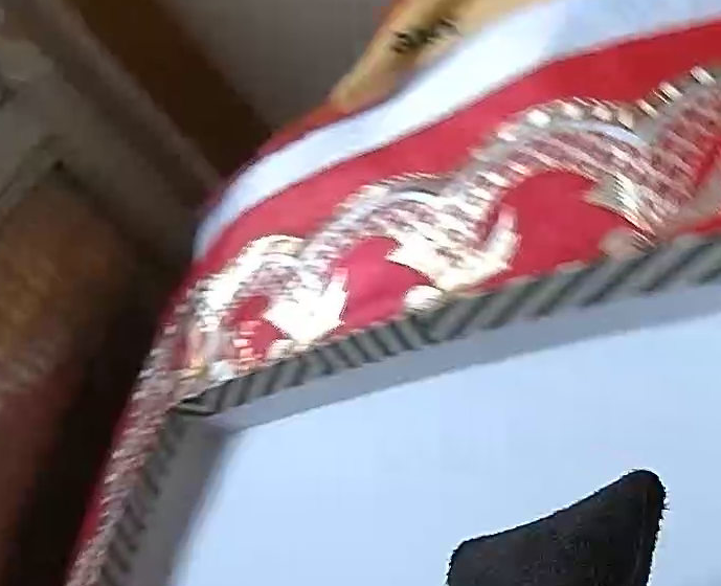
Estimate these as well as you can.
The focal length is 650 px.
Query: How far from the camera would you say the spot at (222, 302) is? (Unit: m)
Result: 0.471 metres
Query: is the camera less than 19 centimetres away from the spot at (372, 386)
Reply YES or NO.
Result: NO
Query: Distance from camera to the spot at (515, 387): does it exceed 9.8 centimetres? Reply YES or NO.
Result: YES
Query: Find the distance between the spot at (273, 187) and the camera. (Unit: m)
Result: 0.478 metres
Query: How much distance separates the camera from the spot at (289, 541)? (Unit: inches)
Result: 10.6 inches
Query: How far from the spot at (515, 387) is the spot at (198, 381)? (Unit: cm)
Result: 27.8 centimetres
